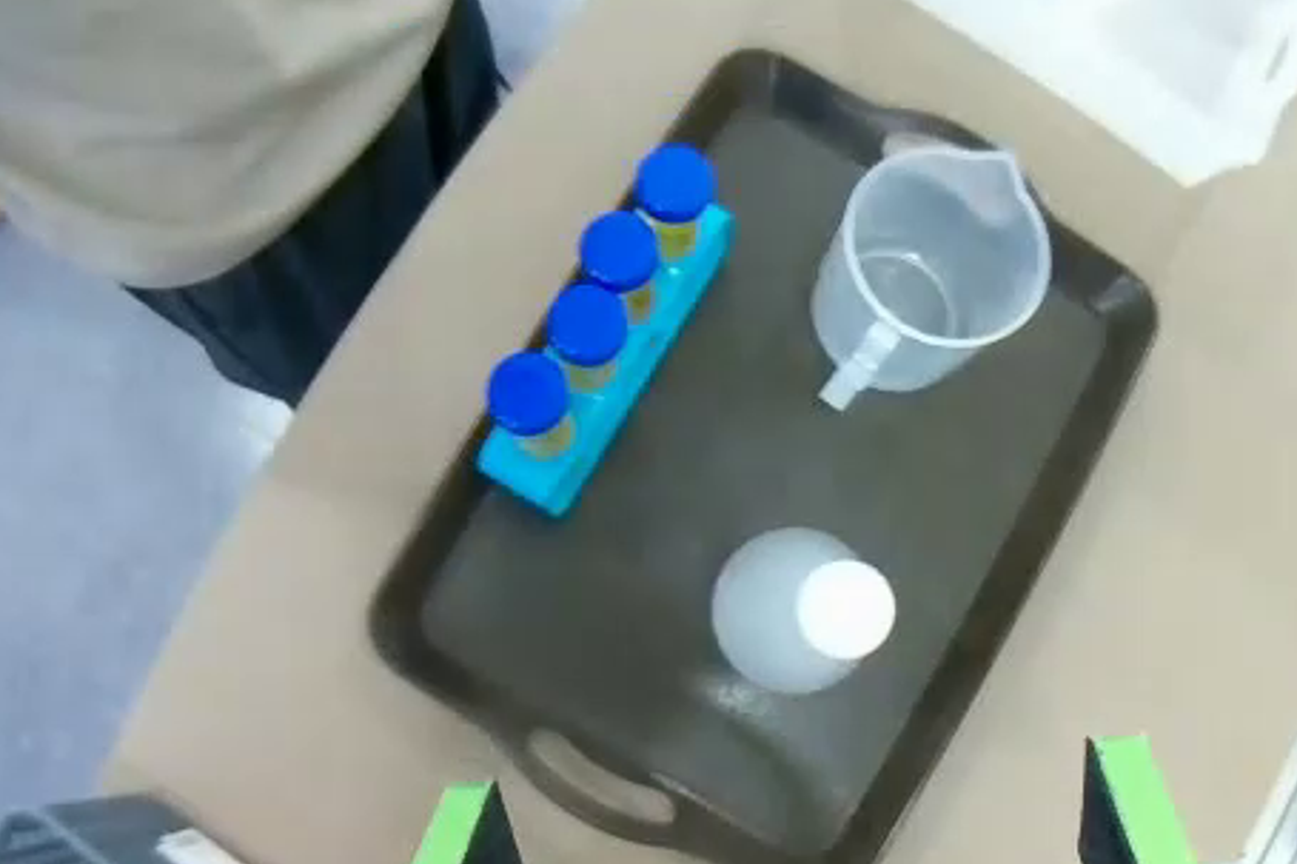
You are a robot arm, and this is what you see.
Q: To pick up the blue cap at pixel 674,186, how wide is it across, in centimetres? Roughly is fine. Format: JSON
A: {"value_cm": 4}
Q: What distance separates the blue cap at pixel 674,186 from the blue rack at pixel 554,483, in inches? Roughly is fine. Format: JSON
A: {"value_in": 6}
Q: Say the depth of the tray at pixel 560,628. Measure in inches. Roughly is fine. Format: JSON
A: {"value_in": 21}
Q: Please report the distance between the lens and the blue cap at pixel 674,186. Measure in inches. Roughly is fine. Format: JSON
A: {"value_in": 17}
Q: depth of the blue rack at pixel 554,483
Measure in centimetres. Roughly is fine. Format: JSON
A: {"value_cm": 48}
